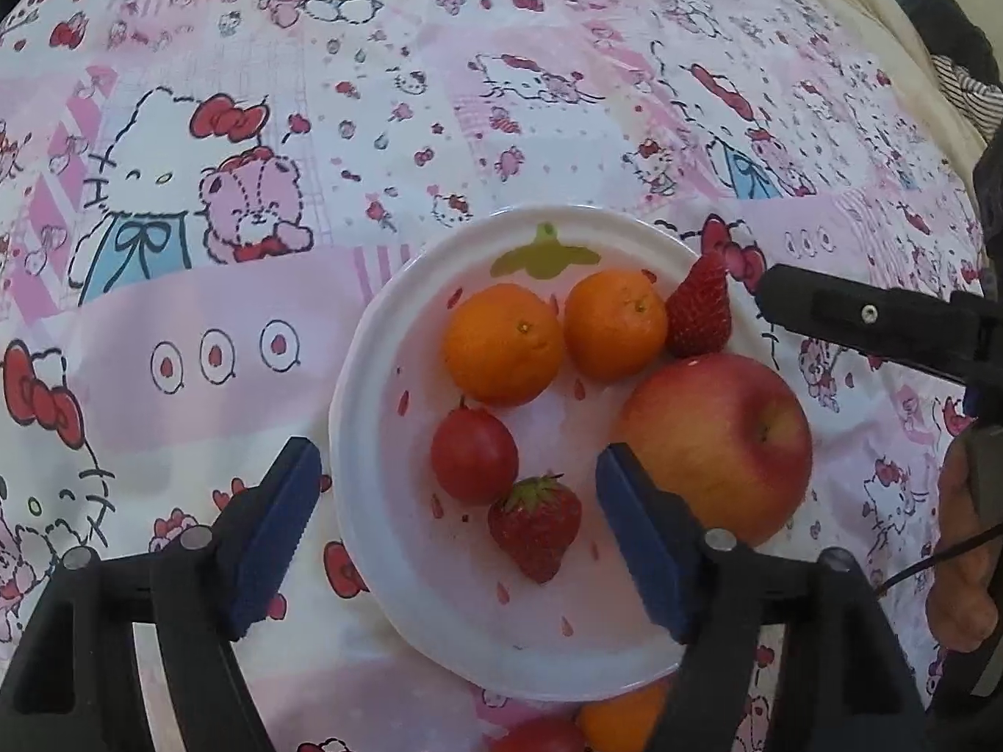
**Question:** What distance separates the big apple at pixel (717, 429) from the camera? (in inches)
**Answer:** 4.7

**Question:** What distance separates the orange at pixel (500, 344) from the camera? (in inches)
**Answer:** 5.9

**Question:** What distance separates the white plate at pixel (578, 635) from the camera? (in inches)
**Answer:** 5.6

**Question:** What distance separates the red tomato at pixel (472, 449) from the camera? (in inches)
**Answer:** 5.7

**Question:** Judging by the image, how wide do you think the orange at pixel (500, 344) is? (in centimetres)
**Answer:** 4.2

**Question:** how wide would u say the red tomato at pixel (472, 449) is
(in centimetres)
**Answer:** 2.9

